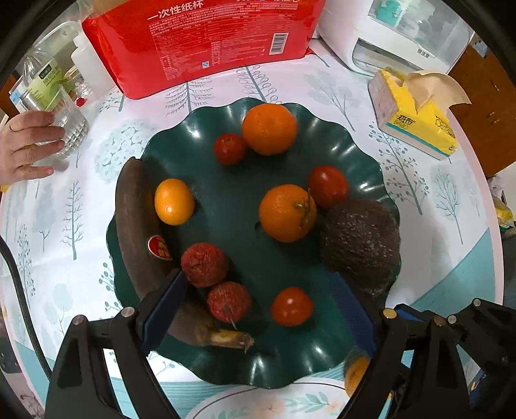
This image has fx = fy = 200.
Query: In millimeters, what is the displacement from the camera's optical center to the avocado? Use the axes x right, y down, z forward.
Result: (60, 9, 104)
